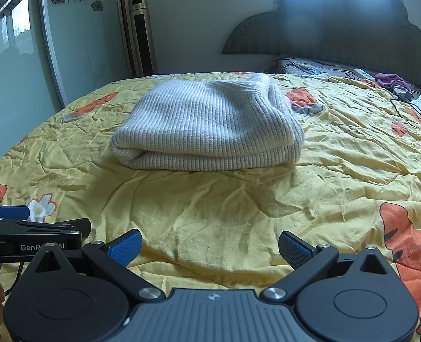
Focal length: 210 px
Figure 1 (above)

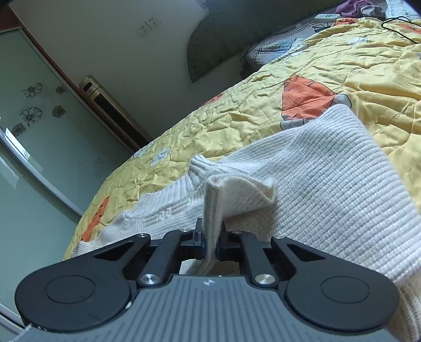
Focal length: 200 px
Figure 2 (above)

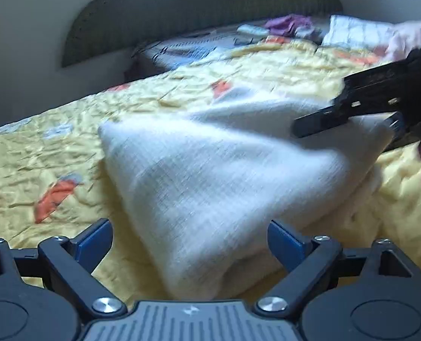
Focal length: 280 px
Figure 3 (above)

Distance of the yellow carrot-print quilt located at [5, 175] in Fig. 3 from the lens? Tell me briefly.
Close to 0.387 m.
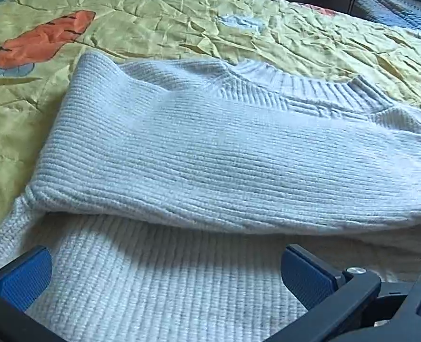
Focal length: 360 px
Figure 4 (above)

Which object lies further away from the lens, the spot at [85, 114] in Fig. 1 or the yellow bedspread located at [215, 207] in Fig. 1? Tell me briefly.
The spot at [85, 114] in Fig. 1 is farther.
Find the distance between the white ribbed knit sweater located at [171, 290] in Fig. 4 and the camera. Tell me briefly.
Around 0.182 m.
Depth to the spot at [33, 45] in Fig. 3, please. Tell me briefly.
Close to 1.102 m.
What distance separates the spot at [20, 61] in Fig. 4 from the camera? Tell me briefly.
Depth: 0.345 m.
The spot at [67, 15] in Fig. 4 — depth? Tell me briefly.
The camera is 0.467 m from the spot at [67, 15] in Fig. 4.
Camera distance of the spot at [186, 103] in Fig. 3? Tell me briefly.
Depth: 0.529 m.
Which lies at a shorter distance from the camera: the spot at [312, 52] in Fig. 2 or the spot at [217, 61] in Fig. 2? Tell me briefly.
I'd say the spot at [312, 52] in Fig. 2.
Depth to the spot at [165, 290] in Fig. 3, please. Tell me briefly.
The spot at [165, 290] in Fig. 3 sits about 0.207 m away.
